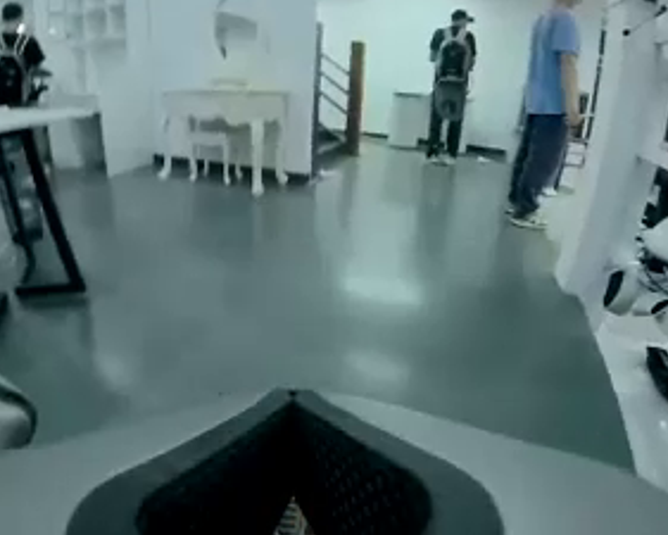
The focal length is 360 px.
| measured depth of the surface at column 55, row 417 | 83 cm |
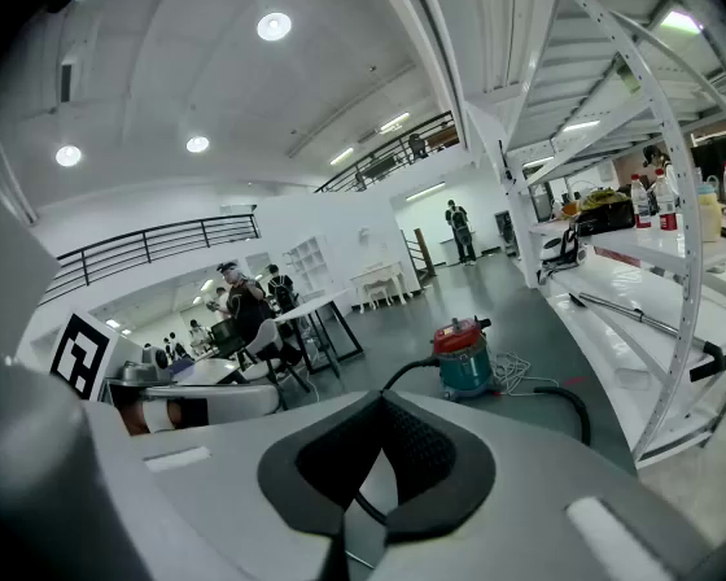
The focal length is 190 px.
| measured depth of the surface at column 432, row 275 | 487 cm |
